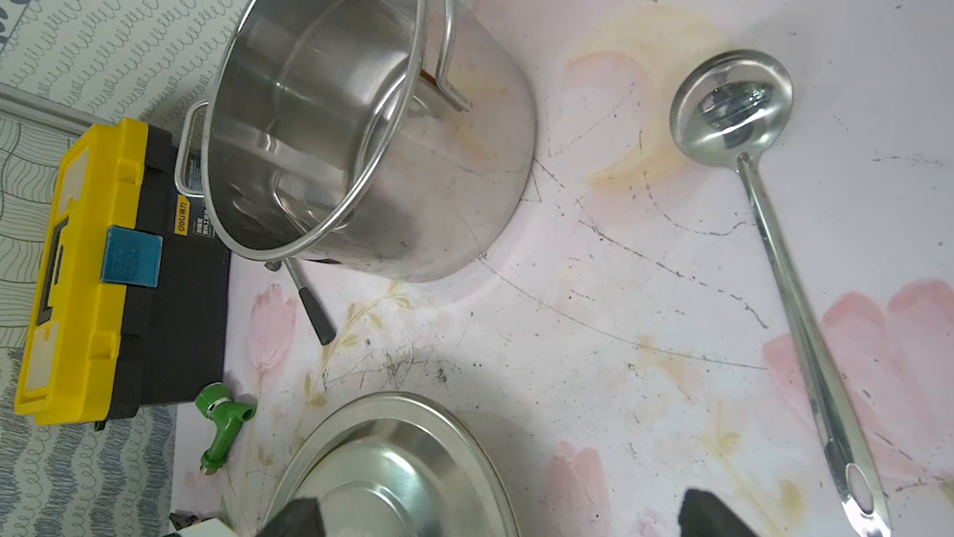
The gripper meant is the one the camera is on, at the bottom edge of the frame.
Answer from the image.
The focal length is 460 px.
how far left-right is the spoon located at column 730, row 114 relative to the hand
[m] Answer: right 0.150 meters
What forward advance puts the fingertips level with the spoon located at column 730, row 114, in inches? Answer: 9.6 inches
